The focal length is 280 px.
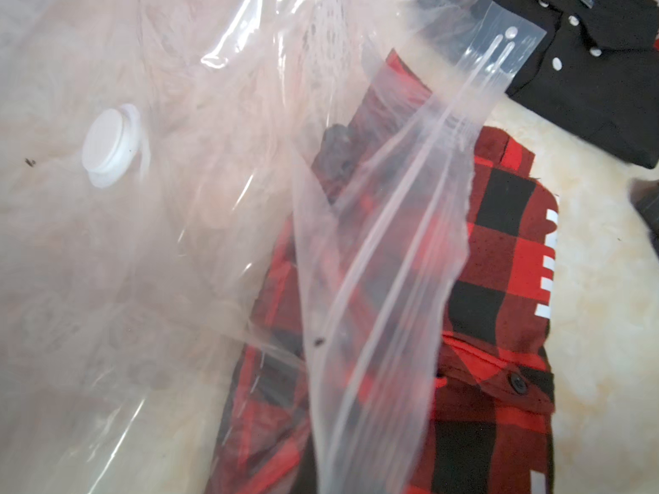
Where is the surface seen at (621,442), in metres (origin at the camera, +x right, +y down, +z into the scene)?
(0.219, 0.138, 0.210)

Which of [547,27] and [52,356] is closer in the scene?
[52,356]

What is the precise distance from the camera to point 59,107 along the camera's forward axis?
0.22 meters

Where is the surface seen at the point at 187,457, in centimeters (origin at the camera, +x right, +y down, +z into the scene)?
(-8.6, 12.0, 17.6)

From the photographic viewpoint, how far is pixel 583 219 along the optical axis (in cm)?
25.5

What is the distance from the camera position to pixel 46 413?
173 millimetres

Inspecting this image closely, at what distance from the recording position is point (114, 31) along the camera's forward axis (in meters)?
0.24

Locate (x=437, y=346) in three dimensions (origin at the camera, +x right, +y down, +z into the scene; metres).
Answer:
(0.069, 0.059, 0.180)

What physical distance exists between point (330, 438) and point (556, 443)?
22.9 centimetres

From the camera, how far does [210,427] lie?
0.596 feet

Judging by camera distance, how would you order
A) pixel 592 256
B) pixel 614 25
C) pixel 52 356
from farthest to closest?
pixel 614 25
pixel 592 256
pixel 52 356

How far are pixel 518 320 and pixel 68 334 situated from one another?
0.29m

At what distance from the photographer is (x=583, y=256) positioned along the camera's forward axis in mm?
245

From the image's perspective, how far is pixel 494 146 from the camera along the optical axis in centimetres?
22.5

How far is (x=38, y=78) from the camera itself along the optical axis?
22.4 centimetres

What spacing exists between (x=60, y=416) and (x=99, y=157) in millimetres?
161

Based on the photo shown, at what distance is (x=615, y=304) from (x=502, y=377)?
159 millimetres

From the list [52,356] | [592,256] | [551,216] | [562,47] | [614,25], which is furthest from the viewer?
[614,25]

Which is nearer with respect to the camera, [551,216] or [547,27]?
[551,216]

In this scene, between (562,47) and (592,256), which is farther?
(562,47)

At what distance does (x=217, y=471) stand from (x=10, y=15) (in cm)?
36.2

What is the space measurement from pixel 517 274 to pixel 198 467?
0.23 meters

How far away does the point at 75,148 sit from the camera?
0.701 feet
